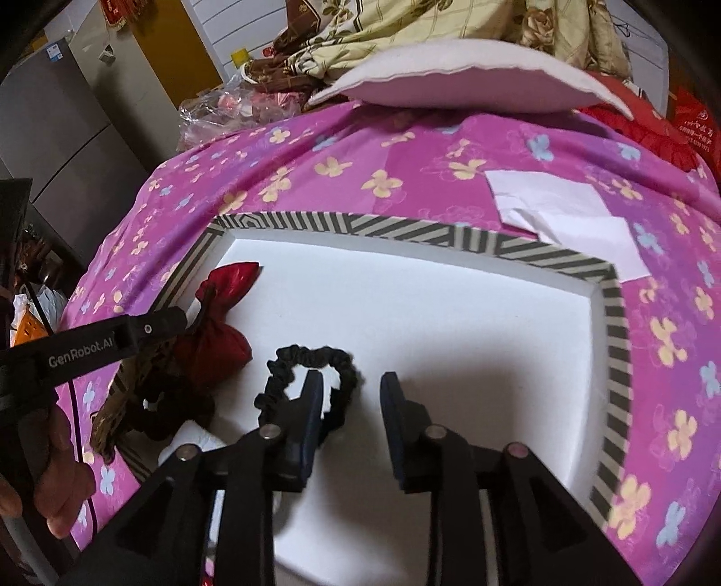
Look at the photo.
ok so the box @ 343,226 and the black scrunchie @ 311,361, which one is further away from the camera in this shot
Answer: the box
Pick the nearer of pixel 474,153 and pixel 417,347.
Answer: pixel 417,347
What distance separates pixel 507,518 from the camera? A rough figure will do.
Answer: about 2 inches
